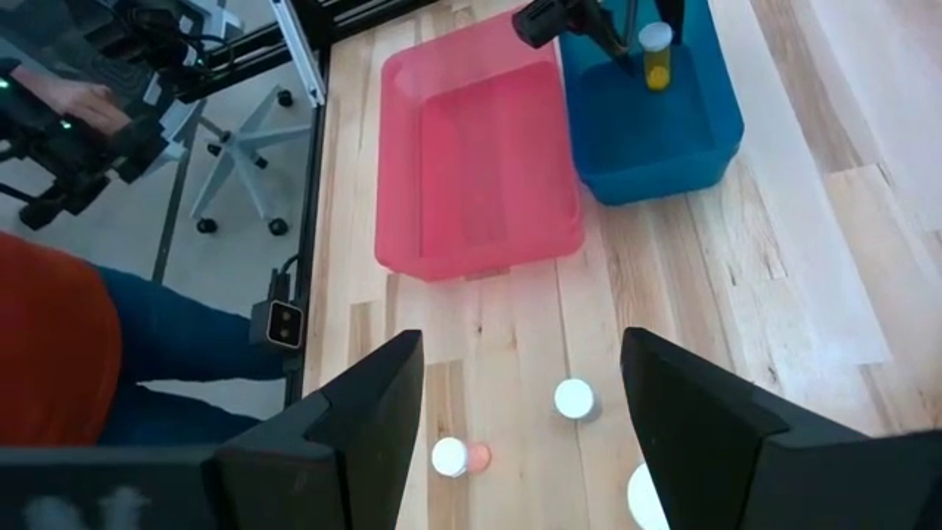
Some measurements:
Tell me the gap between the fingertips and the blue bin at (x=655, y=139). Answer in centimeters. Use a full sentence. The blue bin at (x=655, y=139) is located 40.0 cm from the end effector's fingertips.
Which side of the fingers is the white cap at (x=449, y=451) on, and how far over? Answer in centimeters. Use a full sentence. In the left-right direction, the white cap at (x=449, y=451) is displaced from the claw by 2.7 cm to the left.
The white cap at (x=449, y=451): how far in front of the fingers, along the direction the hand points? Answer in centimeters. Use a full sentence. Only counting the approach direction, the white cap at (x=449, y=451) is forward of the fingertip plane by 18.4 cm.
